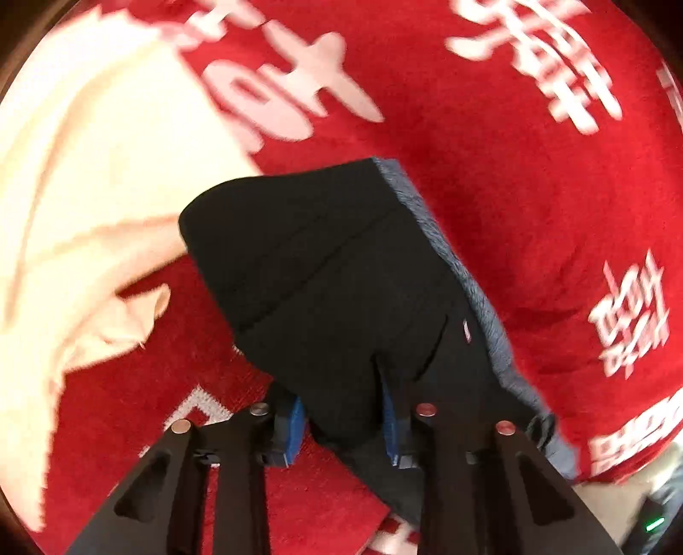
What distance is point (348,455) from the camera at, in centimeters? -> About 11.2 cm.
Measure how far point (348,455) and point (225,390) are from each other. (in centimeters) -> My estimate is 6.9 cm.
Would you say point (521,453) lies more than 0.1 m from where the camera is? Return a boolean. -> false
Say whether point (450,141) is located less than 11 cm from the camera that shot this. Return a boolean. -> false
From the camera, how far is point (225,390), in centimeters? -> 11.7 cm from the camera.
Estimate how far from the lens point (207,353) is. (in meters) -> Around 0.118 m.
